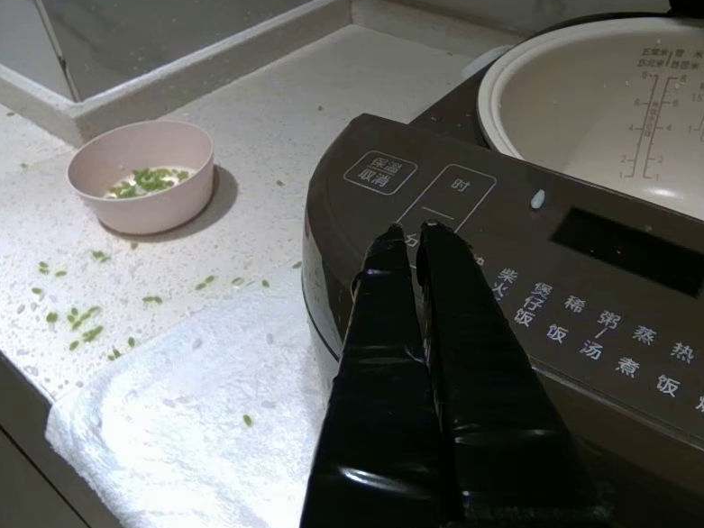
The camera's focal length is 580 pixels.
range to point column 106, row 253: 47 cm
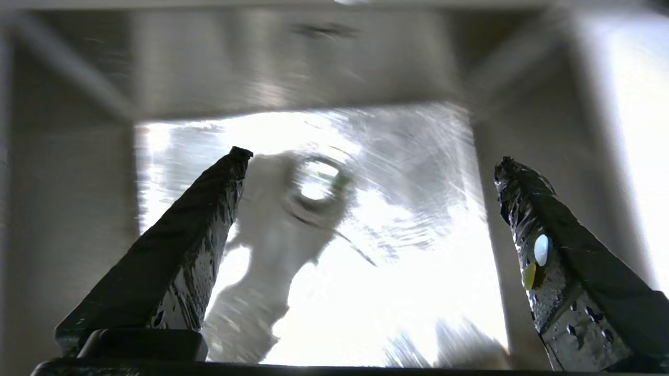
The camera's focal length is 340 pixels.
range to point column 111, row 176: 40 cm
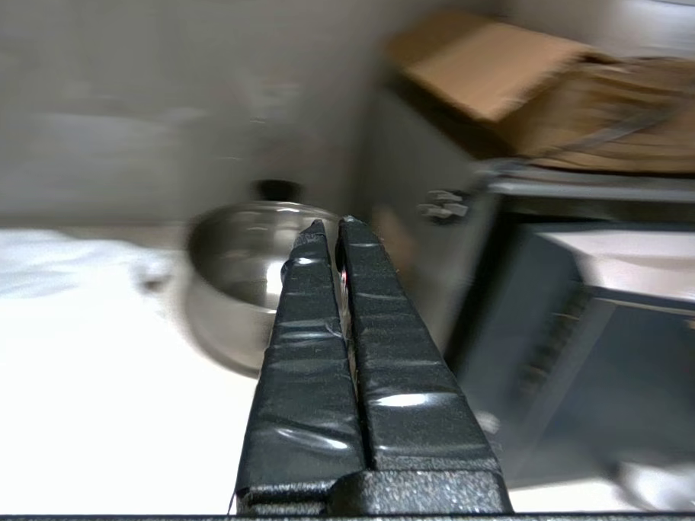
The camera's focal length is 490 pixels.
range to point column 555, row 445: 49 cm
